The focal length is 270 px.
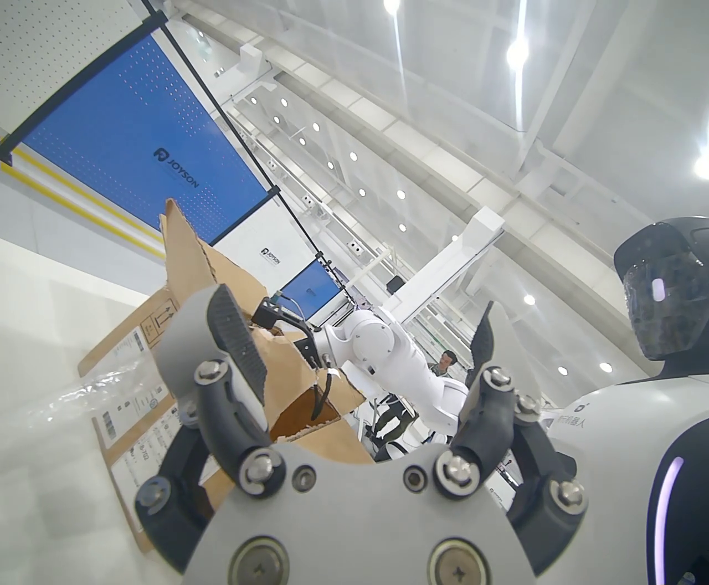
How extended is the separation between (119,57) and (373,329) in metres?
2.107

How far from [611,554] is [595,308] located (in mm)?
5989

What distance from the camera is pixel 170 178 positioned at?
76.75 inches

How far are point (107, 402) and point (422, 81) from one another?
20.466ft

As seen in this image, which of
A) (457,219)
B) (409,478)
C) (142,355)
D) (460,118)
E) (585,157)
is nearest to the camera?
(409,478)

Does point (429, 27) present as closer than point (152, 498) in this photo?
No

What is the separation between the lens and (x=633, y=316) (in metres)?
0.414

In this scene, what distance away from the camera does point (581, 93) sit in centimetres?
328.9

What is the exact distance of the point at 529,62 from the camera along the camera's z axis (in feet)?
11.325

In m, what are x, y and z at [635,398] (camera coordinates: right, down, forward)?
(0.350, 0.133, 0.309)

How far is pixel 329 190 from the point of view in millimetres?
8185

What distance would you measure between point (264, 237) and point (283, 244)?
0.951 ft

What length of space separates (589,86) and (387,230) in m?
5.178

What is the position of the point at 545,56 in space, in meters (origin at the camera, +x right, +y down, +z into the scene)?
(2.500, -3.215, 3.269)

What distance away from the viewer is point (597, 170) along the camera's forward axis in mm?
3812

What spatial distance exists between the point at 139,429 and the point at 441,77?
6043 mm

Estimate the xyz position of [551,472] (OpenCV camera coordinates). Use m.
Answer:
(0.052, 0.049, 0.068)

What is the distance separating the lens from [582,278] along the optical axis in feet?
13.971

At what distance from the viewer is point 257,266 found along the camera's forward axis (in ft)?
10.303

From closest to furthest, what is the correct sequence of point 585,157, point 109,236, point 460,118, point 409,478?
1. point 409,478
2. point 109,236
3. point 585,157
4. point 460,118

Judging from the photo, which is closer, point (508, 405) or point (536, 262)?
point (508, 405)

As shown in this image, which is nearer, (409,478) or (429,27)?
(409,478)

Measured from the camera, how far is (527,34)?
3232 millimetres
